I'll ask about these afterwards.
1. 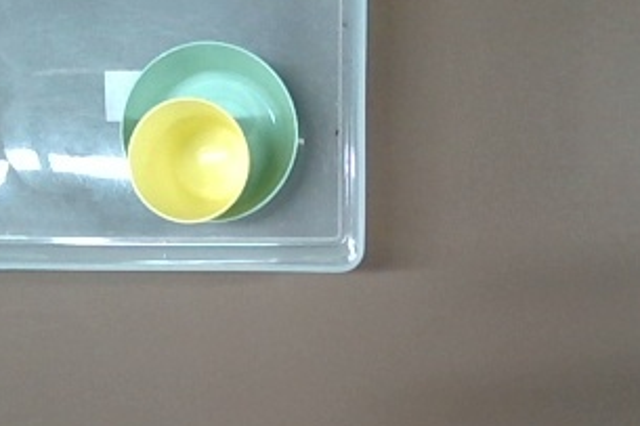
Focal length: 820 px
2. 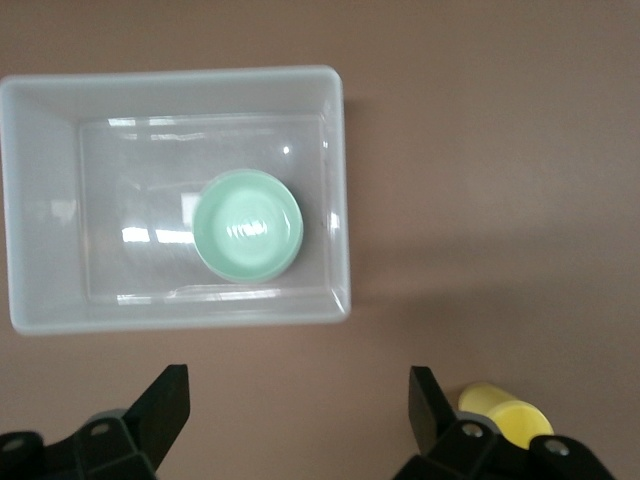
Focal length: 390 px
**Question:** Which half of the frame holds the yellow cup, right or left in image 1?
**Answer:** Left.

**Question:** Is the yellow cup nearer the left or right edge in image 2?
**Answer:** Right.

